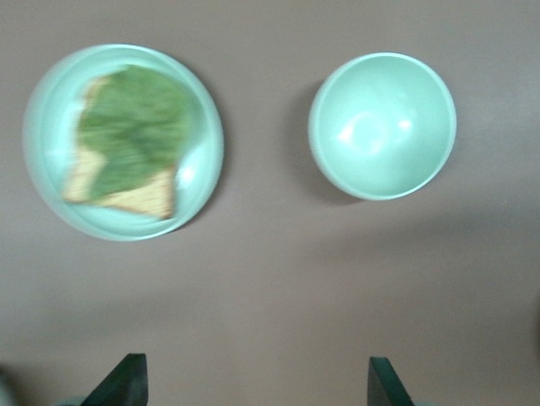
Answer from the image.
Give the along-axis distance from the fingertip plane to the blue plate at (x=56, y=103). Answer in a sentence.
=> Along the tool axis, the blue plate at (x=56, y=103) sits beyond the tool tip by 24.4 cm.
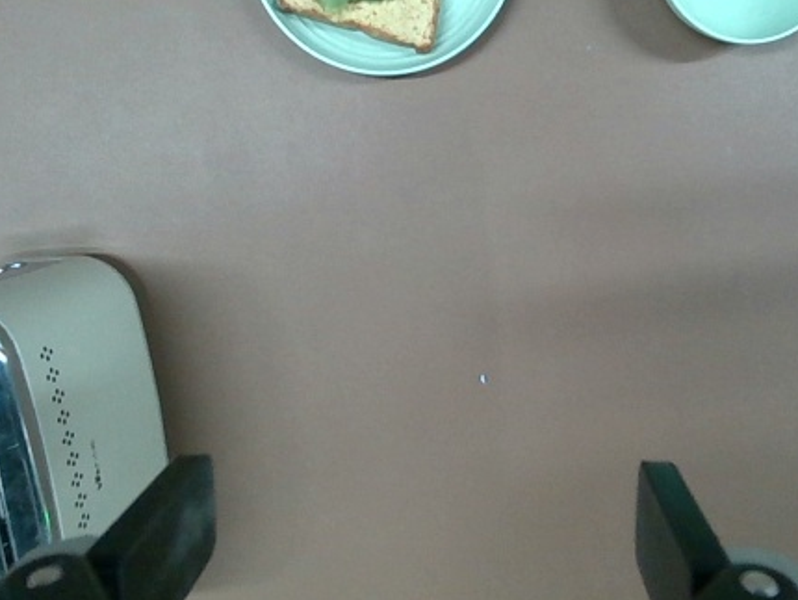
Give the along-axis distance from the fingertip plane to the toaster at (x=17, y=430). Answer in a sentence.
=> Along the tool axis, the toaster at (x=17, y=430) sits beyond the tool tip by 22.4 cm.
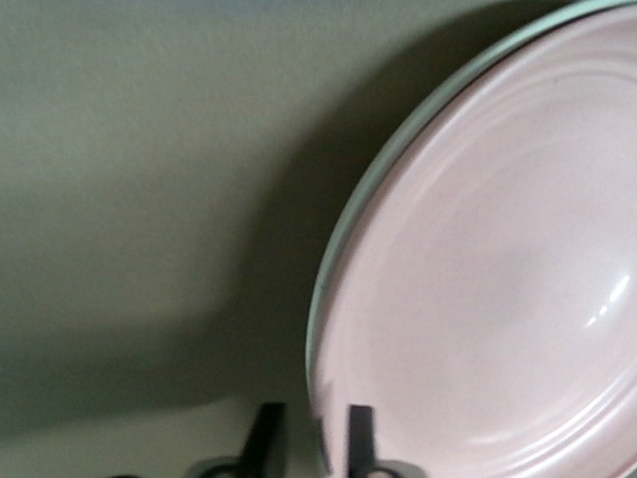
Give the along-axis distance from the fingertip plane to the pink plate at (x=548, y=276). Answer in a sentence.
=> Along the tool axis, the pink plate at (x=548, y=276) sits beyond the tool tip by 2.7 cm.
